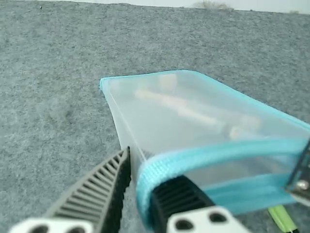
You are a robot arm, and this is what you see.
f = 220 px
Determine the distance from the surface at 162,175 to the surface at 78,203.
about 1.4 inches
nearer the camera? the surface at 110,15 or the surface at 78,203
the surface at 78,203
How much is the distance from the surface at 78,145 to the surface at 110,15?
about 9.8 inches
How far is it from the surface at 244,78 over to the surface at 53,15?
about 13.0 inches
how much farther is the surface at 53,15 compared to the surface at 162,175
about 11.1 inches
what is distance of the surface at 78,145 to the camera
about 9.5 inches
